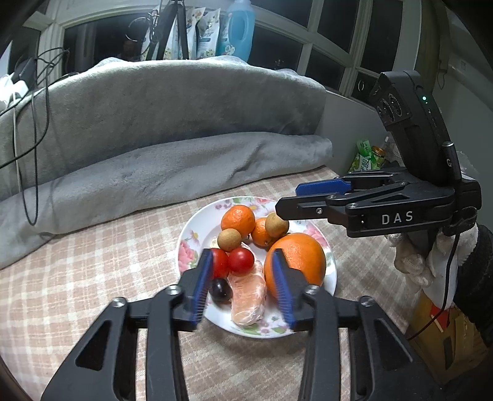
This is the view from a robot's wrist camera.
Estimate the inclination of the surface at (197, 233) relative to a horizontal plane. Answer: 34 degrees
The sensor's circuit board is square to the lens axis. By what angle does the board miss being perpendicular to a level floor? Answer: 40 degrees
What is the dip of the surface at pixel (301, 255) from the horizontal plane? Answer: 17 degrees
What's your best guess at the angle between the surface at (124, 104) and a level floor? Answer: 89 degrees
